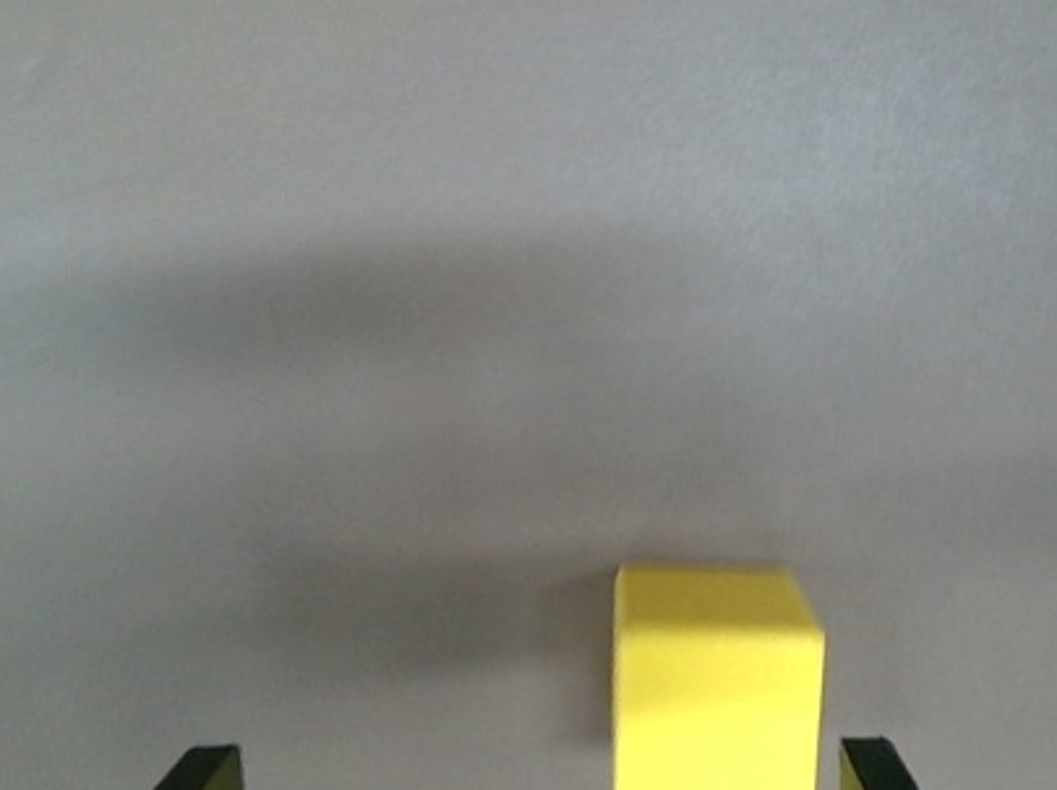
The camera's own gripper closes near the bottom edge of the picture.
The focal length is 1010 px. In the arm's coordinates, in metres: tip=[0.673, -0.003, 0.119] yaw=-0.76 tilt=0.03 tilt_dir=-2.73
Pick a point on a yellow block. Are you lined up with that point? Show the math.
Yellow block: at (716, 642)
Spot straight below the gripper: (571, 540)
Offset right in the image ≈ 0.036 m
Offset up in the image ≈ -0.012 m
Image right, in the arm's axes = (cos(yaw), sin(yaw)) = (cos(-0.76), sin(-0.76)) = (0.725, -0.689)
Image up, in the arm's axes = (-sin(yaw), cos(yaw)) = (0.689, 0.725)
Move = offset right × image right + offset up × image up = 0.036 × (0.725, -0.689) + (-0.012) × (0.689, 0.725) = (0.018, -0.034) m
New position = tip + move = (0.673, -0.003) + (0.018, -0.034) = (0.691, -0.037) m
Distance to move = √(0.018² + (-0.034)²) = 0.038 m
Lined up (within 0.02 m)? 0.038 ≥ 0.02, so no
